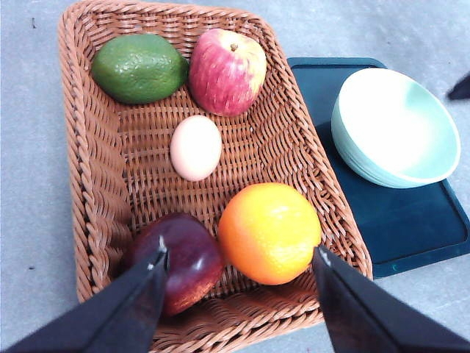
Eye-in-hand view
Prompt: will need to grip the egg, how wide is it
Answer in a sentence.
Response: The width across the egg works out to 0.043 meters.

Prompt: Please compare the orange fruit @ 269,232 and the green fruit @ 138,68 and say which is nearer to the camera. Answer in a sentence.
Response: In the comparison between the orange fruit @ 269,232 and the green fruit @ 138,68, the closer to the camera is the orange fruit.

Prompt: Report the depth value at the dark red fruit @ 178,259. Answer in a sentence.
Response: The camera sees the dark red fruit @ 178,259 at a depth of 0.207 meters.

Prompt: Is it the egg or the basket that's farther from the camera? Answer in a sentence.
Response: As for the egg and the basket, the farther away is the egg.

